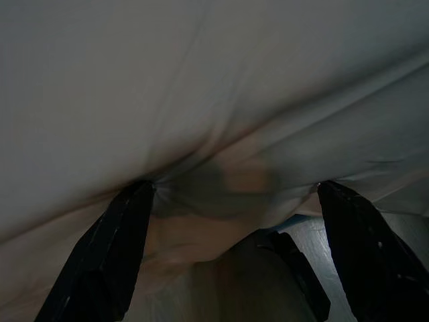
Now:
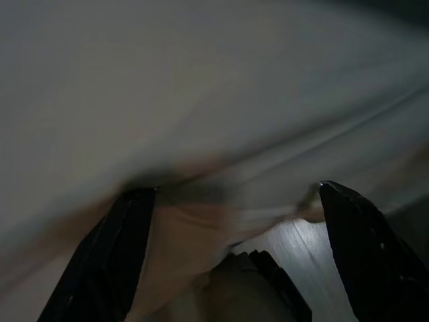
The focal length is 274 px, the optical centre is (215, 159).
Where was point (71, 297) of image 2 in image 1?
on the gripper
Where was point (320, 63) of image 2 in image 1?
out of view
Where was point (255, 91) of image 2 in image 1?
out of view
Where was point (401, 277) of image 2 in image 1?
on the gripper
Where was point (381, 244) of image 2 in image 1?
on the gripper
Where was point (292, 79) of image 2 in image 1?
out of view
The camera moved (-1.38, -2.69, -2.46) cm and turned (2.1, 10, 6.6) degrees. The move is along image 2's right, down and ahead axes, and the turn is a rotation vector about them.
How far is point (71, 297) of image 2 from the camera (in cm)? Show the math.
Match in image 1: it moves with the camera, so can't triangulate
Depth by eye ≈ 6.1 cm
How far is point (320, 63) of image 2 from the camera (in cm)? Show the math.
Match in image 1: out of view, so can't triangulate
Depth by eye ≈ 9.3 cm
